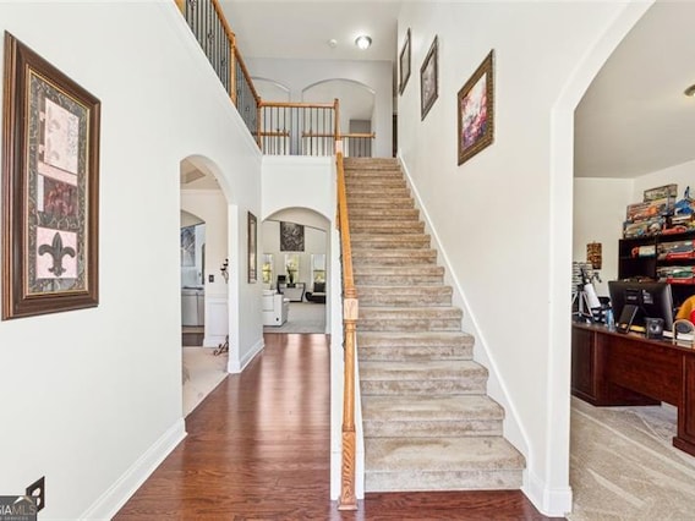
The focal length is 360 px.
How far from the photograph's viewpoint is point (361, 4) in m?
6.08

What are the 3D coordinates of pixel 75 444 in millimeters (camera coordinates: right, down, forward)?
(-1278, 866, 1705)

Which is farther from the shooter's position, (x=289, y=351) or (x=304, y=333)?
(x=304, y=333)

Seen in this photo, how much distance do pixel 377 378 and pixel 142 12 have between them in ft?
9.42

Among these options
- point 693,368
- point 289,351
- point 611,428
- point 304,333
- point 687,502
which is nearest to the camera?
point 687,502

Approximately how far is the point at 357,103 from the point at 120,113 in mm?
8548

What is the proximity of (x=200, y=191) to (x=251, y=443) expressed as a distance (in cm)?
446

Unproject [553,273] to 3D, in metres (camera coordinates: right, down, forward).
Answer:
(1.09, 0.07, 1.88)

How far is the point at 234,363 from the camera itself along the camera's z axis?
14.7ft

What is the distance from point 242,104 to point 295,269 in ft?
30.9

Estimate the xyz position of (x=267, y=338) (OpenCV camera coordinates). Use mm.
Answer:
(-1470, 1434, 6635)

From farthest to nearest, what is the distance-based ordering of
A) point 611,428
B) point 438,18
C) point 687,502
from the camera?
1. point 438,18
2. point 611,428
3. point 687,502

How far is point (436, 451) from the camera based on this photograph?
2.22 meters

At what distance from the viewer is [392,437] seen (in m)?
2.38

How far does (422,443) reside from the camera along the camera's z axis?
7.60 feet

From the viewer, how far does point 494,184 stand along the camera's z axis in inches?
101

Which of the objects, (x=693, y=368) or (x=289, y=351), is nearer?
(x=693, y=368)

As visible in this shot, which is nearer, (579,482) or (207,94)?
(579,482)

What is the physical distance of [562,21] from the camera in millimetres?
1811

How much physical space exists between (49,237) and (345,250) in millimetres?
1672

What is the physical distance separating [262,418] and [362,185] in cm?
348

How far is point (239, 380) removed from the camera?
4167 mm

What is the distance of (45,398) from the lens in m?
1.54
